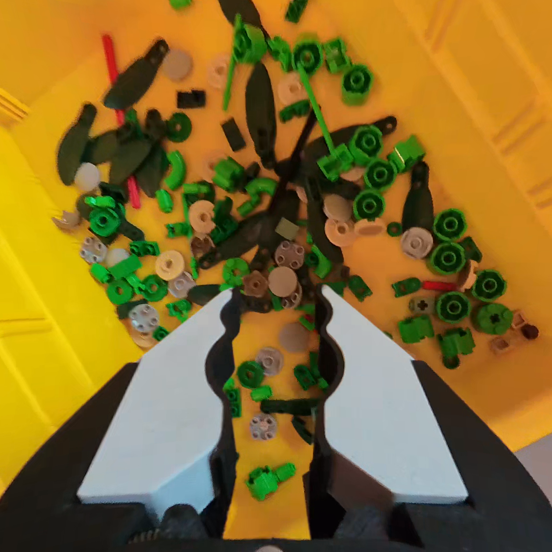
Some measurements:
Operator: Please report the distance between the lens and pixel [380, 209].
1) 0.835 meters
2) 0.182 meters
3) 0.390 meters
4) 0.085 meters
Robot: 2)
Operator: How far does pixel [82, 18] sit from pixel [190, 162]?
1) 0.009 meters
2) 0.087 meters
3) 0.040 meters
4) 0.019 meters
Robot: 2)
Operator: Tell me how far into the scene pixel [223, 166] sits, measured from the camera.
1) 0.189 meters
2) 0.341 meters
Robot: 1)
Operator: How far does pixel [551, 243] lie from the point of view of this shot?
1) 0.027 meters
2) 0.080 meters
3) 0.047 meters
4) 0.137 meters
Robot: 4)
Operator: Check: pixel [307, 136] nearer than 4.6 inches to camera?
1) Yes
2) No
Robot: 2)
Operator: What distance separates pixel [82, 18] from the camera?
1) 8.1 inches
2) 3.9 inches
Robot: 1)
